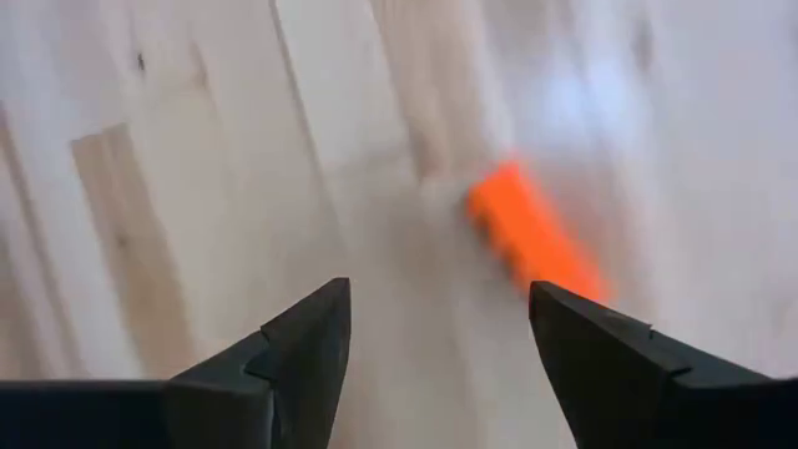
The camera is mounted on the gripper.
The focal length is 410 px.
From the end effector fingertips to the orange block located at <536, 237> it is 3 inches.
